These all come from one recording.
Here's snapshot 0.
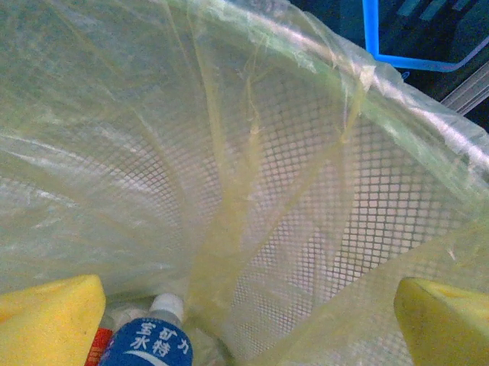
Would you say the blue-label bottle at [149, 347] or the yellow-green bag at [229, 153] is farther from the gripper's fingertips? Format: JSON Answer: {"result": "blue-label bottle"}
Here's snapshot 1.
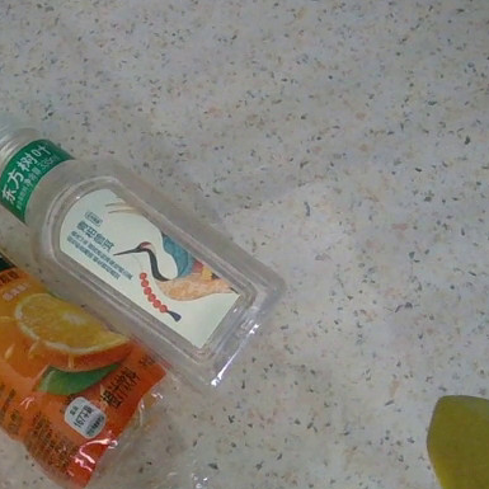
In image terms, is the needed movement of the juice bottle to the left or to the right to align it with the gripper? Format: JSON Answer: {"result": "right"}
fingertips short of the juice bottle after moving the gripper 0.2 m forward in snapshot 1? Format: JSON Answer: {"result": false}
